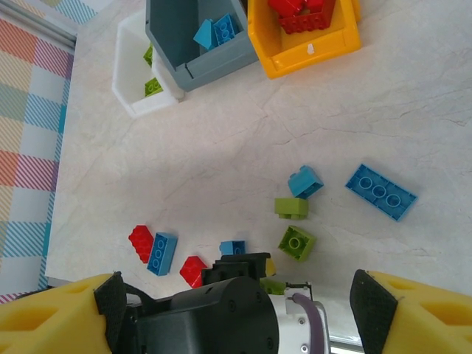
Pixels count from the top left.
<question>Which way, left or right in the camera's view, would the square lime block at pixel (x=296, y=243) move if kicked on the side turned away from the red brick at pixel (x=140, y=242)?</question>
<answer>left</answer>
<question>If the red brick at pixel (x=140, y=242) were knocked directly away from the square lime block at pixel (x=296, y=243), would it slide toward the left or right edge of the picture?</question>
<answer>left</answer>
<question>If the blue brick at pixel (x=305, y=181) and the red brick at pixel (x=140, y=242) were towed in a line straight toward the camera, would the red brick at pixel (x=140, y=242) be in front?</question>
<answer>no</answer>
